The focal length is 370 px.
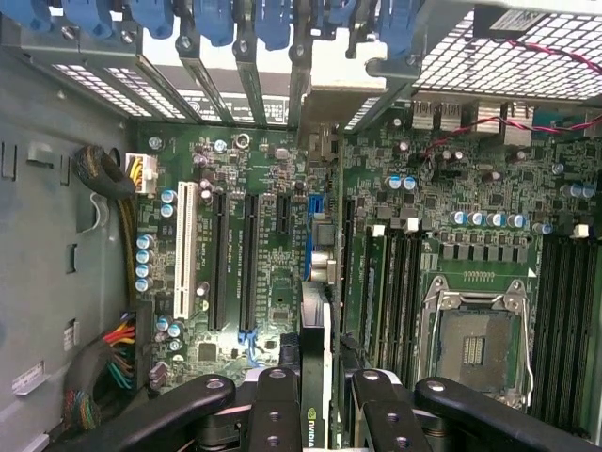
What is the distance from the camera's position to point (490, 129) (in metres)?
0.218

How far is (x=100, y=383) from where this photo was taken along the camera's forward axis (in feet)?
0.627

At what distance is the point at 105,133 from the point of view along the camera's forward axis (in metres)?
0.207

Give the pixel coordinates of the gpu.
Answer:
[317, 315]

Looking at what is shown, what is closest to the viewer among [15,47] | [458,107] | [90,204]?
[15,47]

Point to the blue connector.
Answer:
[309,252]

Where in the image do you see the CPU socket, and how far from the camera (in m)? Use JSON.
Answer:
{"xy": [475, 344], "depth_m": 0.254}

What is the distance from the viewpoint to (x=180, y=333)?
241 mm

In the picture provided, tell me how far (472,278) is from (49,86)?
26.2cm

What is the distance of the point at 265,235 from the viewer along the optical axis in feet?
0.800

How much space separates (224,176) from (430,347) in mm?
180

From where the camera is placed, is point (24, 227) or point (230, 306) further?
point (230, 306)

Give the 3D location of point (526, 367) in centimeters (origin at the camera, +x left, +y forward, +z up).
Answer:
(-15.8, 25.6, -9.6)

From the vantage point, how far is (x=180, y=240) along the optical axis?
9.02 inches

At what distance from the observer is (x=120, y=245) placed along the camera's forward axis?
0.765ft

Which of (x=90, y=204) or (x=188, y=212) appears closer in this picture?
(x=90, y=204)

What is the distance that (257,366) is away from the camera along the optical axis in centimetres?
24.7

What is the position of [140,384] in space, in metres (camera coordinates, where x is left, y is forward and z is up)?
(0.098, 0.226, -0.095)

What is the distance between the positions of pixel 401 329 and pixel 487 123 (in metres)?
0.141

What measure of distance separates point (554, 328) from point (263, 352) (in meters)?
0.202
